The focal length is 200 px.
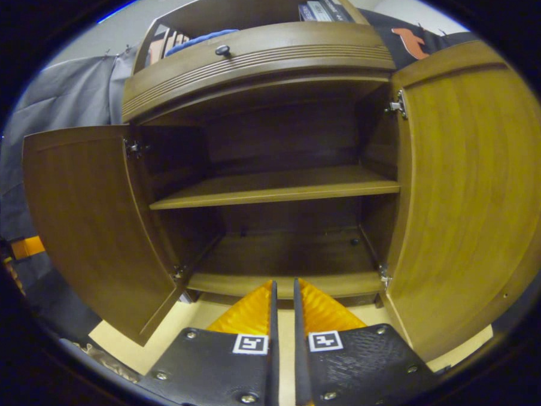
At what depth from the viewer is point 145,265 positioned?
33.9 cm

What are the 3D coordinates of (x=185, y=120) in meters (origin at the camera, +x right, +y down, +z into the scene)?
(-0.238, -0.258, 0.452)

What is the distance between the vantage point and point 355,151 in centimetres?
50.1

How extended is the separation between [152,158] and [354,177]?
1.485 feet

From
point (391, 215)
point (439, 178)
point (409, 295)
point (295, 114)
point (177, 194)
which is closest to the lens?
point (439, 178)

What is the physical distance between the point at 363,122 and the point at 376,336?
0.506m

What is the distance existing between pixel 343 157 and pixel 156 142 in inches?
19.88

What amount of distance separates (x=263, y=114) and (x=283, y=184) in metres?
0.294

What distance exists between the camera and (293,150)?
0.538 meters

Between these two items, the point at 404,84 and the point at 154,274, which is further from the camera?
the point at 154,274

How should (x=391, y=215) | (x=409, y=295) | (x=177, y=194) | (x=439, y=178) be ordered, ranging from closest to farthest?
(x=439, y=178) → (x=409, y=295) → (x=391, y=215) → (x=177, y=194)

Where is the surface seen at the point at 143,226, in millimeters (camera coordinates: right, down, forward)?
(-279, 57, 354)

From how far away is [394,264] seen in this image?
304 mm

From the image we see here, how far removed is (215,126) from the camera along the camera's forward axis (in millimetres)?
550

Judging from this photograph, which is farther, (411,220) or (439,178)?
(411,220)

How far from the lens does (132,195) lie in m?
0.327

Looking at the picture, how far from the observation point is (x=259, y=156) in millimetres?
565

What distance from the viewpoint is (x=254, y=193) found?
334mm

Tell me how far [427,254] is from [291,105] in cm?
51.6

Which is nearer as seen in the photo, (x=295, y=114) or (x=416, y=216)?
(x=416, y=216)

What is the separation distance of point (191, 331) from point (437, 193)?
28.2 cm

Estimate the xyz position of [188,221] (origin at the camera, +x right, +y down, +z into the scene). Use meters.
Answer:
(-0.241, 0.063, 0.527)

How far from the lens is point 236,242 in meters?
0.685
